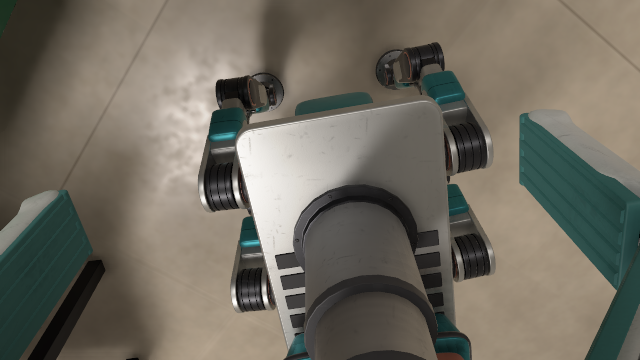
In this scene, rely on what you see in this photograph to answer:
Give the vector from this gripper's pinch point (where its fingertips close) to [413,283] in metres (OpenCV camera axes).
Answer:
(0.121, 0.124, 0.467)

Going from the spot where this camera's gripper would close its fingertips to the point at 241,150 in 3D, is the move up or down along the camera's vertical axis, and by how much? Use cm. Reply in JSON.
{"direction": "up", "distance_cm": 4.4}

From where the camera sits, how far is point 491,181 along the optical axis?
1429 millimetres

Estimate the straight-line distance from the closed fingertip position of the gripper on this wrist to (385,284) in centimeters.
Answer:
45.8

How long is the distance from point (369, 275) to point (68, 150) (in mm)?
1033

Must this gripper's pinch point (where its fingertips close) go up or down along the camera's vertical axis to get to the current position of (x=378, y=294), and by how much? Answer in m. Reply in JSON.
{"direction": "down", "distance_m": 0.130}

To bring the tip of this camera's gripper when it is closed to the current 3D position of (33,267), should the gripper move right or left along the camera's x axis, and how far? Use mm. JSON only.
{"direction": "left", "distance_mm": 71}

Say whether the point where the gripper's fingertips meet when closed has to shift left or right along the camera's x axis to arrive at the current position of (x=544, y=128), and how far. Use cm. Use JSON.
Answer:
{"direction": "right", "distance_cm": 7.2}

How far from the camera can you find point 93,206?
142.7 centimetres

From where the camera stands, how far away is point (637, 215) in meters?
0.11

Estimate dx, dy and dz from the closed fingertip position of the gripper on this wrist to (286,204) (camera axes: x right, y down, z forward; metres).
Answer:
(-0.043, 0.036, 0.634)

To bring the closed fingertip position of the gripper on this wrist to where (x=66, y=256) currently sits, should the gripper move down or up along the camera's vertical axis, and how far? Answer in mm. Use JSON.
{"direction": "down", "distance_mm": 22}

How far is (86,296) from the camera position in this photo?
139.1cm

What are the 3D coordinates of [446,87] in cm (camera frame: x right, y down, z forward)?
(21.6, -15.8, 90.0)

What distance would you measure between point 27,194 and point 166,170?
1.252 ft

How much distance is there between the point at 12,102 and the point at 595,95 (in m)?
1.45

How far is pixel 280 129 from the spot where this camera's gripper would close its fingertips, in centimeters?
58.5

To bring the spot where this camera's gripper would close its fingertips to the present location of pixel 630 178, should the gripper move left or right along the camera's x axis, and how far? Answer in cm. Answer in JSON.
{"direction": "right", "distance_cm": 7.8}

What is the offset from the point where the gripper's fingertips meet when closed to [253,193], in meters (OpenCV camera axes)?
(-0.092, 0.019, 0.624)

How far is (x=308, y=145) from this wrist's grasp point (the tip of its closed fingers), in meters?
0.59
